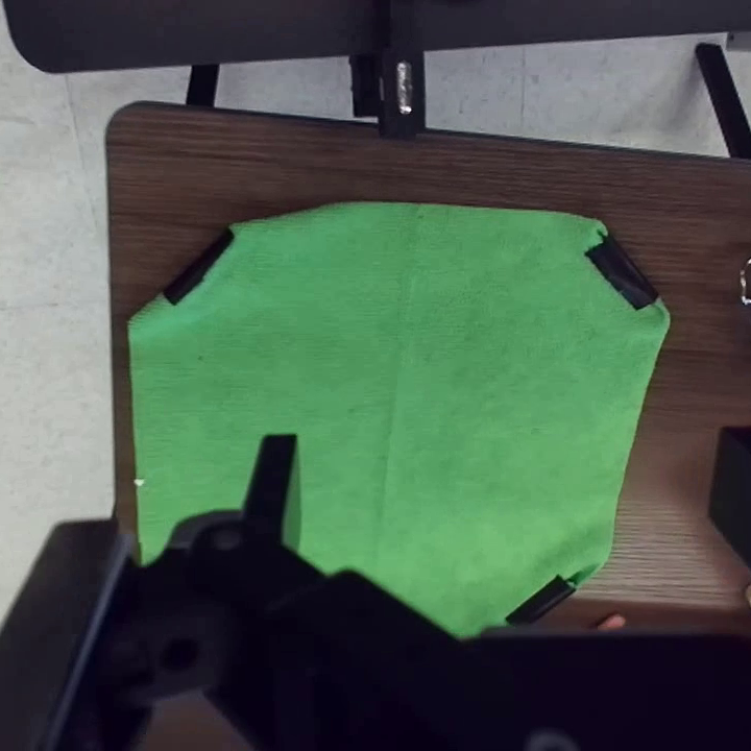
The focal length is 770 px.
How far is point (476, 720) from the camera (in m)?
0.07
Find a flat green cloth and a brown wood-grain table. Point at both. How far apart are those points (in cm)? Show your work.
Flat green cloth: pixel (397, 397), depth ≈ 45.6 cm
Brown wood-grain table: pixel (704, 210), depth ≈ 42.2 cm
Difference across the image ≈ 19.8 cm
Depth difference = 45.6 - 42.2 = 3.4 cm
Distance = √(difference across the image² + depth difference²) = √(19.8² + 3.4²) = 20.1 cm
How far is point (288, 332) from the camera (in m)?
0.44
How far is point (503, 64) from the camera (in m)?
1.09
